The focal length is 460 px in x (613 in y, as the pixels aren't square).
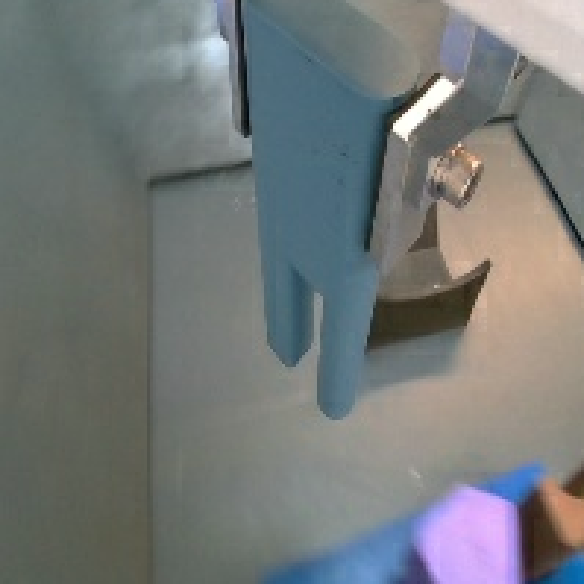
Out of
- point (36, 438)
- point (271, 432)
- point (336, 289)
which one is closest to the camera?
point (336, 289)

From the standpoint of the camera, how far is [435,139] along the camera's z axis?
102 mm

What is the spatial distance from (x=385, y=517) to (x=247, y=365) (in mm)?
165

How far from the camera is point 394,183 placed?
0.384 feet

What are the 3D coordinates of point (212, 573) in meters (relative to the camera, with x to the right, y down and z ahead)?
(-0.064, 0.170, 0.375)

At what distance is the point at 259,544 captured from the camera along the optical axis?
0.386m

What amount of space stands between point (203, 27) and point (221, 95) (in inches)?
2.52

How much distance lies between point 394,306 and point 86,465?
278 millimetres

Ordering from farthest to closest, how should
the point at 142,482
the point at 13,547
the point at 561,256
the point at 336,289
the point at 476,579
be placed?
1. the point at 561,256
2. the point at 142,482
3. the point at 13,547
4. the point at 476,579
5. the point at 336,289

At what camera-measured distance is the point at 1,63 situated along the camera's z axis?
1.461 ft

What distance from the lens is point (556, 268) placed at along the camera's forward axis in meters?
0.517

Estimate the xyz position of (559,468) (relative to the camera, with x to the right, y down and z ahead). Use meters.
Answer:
(0.240, 0.119, 0.416)

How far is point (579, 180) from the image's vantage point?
0.547 metres

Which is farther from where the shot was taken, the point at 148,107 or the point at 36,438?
the point at 148,107

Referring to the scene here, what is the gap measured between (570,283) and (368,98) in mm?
494

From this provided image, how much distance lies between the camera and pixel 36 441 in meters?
0.336

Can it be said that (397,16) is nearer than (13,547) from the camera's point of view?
No

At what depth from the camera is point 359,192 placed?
13.6 centimetres

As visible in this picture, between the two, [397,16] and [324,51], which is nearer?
[324,51]

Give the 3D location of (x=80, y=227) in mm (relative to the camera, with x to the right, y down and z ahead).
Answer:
(-207, -48, 447)

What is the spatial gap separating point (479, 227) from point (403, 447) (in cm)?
23.7

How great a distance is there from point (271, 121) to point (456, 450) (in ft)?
1.154

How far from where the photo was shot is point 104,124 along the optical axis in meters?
0.535
